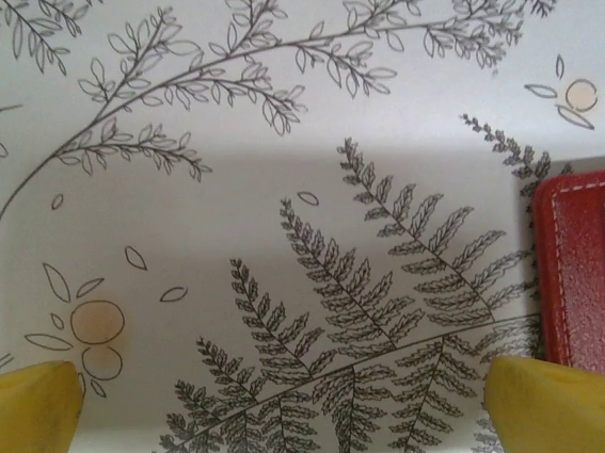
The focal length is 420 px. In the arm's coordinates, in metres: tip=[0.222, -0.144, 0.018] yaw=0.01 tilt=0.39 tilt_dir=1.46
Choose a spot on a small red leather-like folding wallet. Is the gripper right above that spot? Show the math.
Small red leather-like folding wallet: pixel (574, 206)
Where the gripper would land: (284, 365)
Gap right in the image ≈ 0.065 m
Gap up in the image ≈ 0.037 m
Image right, in the arm's axes = (cos(yaw), sin(yaw)) = (cos(0.01), sin(0.01)) = (1.000, 0.010)
Image up, in the arm's axes = (-sin(yaw), cos(yaw)) = (-0.010, 1.000)
Move = gap right × image right + gap up × image up = 0.065 × (1.000, 0.010) + 0.037 × (-0.010, 1.000) = (0.065, 0.038) m
Goal = tip + move = (0.222, -0.144) + (0.065, 0.038) = (0.287, -0.106) m
Distance to move = √(0.065² + 0.038²) = 0.075 m
Lined up (within 0.02 m)? 0.075 ≥ 0.02, so no
